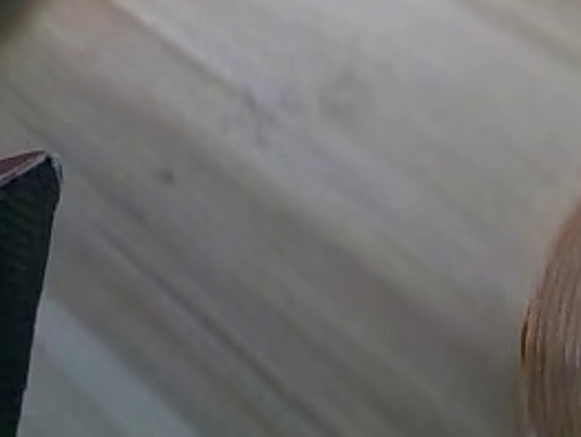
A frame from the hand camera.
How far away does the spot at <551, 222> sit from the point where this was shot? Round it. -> About 0.16m.
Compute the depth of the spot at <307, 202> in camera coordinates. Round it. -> About 0.17m.
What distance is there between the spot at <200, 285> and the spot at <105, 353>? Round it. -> About 0.02m.
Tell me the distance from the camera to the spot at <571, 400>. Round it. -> About 0.15m.
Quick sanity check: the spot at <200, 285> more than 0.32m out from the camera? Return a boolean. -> False
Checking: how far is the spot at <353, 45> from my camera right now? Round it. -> About 0.19m.
